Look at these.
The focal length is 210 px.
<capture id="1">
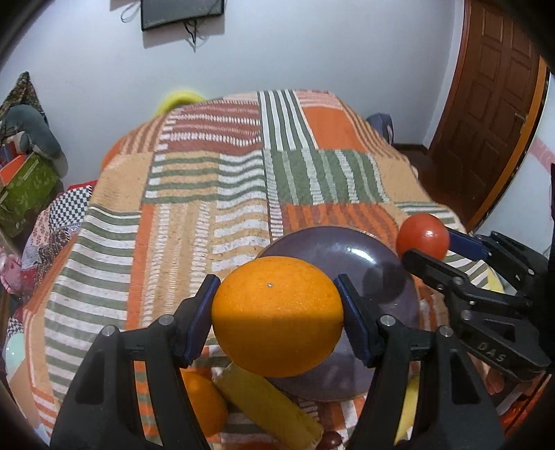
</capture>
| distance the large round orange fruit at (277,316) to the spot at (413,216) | 13 centimeters |
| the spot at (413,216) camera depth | 14 centimeters |
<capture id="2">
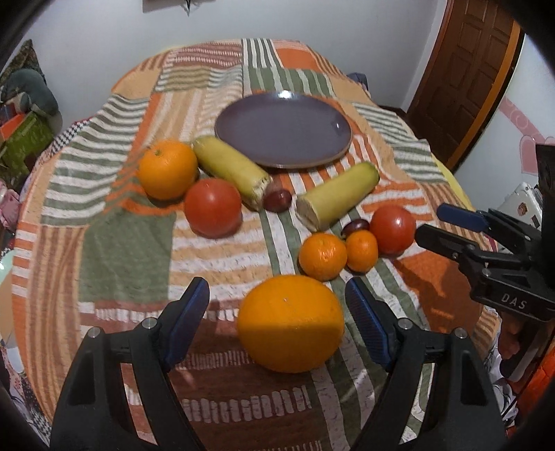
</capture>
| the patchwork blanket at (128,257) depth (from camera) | 15 centimeters |
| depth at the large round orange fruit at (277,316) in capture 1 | 8 centimeters |
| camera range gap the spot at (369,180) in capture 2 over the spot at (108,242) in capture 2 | 6 centimeters |
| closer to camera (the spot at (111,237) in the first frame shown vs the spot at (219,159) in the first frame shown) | the spot at (111,237) in the first frame shown |
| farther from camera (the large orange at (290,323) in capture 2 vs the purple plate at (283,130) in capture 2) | the purple plate |
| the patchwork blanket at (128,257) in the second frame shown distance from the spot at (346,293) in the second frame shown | 17 centimeters |
